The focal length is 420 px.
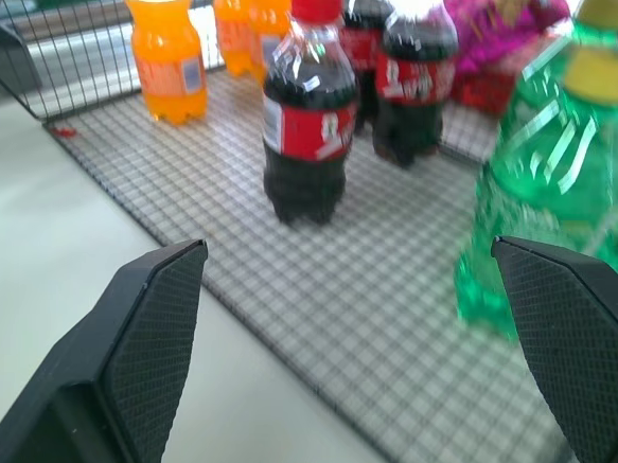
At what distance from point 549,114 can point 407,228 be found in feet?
0.501

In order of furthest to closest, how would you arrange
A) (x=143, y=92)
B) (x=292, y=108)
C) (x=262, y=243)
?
(x=143, y=92) > (x=262, y=243) > (x=292, y=108)

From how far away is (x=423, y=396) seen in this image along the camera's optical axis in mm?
230

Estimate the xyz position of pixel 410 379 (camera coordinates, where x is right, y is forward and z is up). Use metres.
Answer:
(0.058, 0.237, -0.084)

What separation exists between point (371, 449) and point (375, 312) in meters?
0.084

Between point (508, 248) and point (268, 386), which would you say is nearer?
point (508, 248)

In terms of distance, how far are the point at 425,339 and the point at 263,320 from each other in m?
0.100

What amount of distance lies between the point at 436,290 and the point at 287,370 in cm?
11.4

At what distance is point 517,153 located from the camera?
0.195 m

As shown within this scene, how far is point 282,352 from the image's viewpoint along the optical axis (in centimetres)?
24.5

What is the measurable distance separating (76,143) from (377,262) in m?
0.304

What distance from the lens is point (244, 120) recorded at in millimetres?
434

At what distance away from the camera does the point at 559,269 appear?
7.7cm

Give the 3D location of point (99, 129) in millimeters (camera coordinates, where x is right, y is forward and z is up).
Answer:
(-208, 415, 101)

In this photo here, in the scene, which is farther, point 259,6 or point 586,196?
point 259,6

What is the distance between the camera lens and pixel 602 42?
16.7 cm

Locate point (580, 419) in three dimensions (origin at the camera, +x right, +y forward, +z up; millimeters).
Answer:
(47, 71, -32)

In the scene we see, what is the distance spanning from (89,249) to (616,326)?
31.0 cm

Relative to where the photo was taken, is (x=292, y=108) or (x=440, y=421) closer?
(x=440, y=421)

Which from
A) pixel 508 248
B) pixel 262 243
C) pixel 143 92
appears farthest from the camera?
pixel 143 92

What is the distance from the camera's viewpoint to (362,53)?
0.355m

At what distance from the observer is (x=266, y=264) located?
29.4cm

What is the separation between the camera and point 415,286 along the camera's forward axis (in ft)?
0.935
